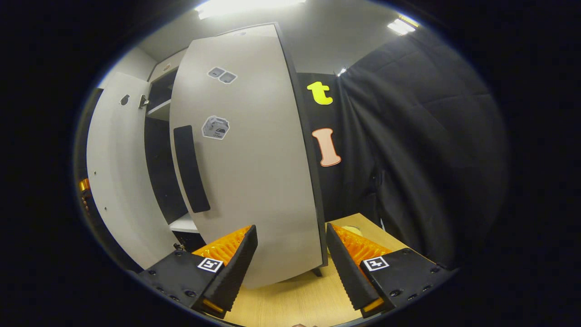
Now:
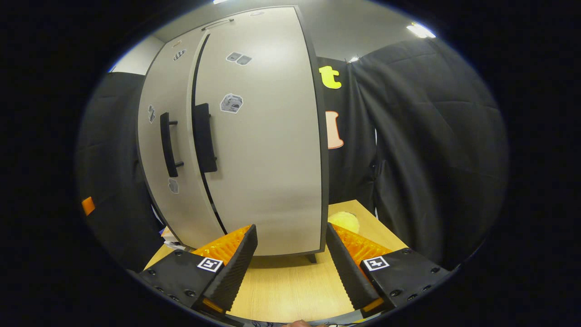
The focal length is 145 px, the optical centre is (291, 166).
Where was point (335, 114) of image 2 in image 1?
[329, 131]
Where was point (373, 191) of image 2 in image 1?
[376, 202]
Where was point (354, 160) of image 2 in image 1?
[353, 174]
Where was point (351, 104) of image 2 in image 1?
[344, 118]
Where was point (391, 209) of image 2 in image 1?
[396, 217]
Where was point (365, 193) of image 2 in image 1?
[368, 205]
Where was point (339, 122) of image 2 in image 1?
[334, 138]
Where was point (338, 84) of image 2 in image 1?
[330, 99]
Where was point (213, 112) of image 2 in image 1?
[198, 139]
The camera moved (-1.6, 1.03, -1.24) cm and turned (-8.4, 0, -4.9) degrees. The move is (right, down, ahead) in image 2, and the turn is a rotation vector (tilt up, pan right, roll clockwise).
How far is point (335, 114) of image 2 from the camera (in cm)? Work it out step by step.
Same point in image 1: (329, 131)
Lens distortion: too large to triangulate
Estimated depth ≈ 98.9 cm
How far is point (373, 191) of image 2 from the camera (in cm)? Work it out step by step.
Same point in image 1: (376, 202)
Lens distortion: too large to triangulate
Estimated depth ≈ 98.7 cm
